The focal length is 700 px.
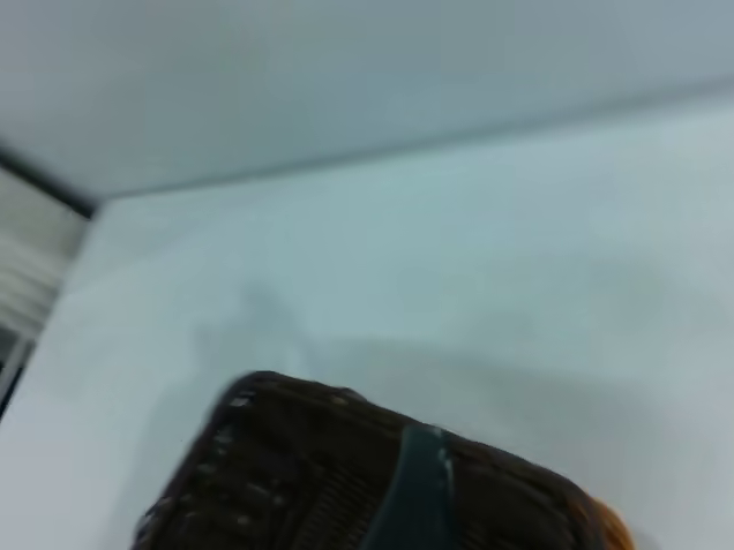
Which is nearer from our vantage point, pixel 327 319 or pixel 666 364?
pixel 666 364

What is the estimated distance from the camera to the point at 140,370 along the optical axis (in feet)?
2.650

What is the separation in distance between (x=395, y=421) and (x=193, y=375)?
368 mm

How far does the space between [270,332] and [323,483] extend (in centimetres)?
20.0

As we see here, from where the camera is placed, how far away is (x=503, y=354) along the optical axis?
56.5 centimetres

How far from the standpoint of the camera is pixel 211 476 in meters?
0.533

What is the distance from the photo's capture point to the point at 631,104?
0.614 metres

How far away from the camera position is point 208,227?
2.889ft

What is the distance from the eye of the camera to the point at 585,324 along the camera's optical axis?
54.1 cm

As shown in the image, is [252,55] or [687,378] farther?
[252,55]

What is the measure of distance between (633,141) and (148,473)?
1.836ft

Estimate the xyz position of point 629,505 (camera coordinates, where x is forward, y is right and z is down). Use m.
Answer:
(0.464, 0.172, 0.151)

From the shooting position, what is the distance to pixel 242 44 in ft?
2.286

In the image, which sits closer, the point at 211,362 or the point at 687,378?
the point at 687,378

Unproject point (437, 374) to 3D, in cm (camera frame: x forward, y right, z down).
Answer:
(58.8, 6.0, 8.3)

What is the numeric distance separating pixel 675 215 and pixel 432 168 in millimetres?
248

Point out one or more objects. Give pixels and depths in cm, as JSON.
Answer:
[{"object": "black basket", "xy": [287, 472], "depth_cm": 56.0}]

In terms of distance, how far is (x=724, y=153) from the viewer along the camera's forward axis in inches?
21.65
